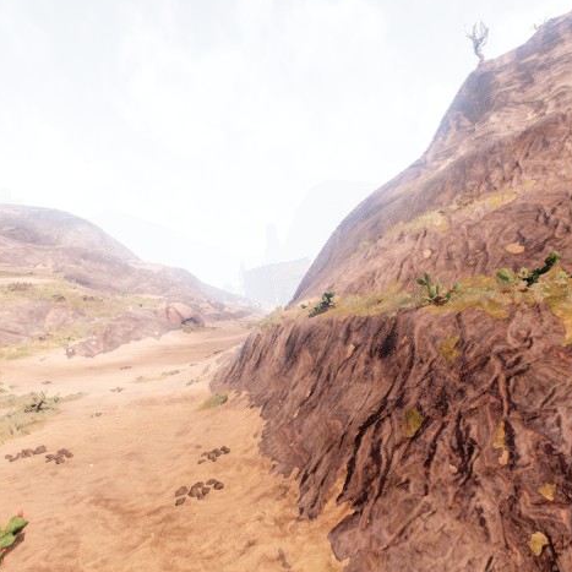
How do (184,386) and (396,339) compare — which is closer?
(396,339)

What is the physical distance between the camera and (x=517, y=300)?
5447 millimetres

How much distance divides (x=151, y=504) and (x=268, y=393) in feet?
12.3

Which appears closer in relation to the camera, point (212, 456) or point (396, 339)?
point (396, 339)

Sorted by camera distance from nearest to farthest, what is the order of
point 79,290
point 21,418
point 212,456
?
point 212,456 < point 21,418 < point 79,290

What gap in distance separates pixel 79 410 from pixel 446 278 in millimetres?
11617

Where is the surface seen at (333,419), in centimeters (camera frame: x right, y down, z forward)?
(75, 216, 614)

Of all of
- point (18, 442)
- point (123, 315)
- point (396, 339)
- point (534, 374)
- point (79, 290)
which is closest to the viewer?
point (534, 374)

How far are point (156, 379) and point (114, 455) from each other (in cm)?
887

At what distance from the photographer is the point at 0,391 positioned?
56.2 feet

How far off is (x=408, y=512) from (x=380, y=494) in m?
0.42

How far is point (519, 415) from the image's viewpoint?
155 inches

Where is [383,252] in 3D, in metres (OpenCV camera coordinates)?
(3.11, -0.99, 12.84)

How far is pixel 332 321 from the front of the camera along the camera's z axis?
9249 mm

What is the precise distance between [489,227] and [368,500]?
8.22m

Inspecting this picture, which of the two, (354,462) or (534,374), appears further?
(354,462)

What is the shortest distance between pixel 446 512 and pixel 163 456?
19.2 ft

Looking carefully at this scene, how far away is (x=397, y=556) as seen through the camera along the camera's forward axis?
3337 millimetres

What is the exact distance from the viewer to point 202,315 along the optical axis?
50.1m

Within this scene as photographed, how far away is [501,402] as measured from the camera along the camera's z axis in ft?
13.7

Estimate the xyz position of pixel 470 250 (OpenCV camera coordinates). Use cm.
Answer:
(441, -79, 971)

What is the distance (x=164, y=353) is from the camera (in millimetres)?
26046

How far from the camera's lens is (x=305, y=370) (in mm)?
8646
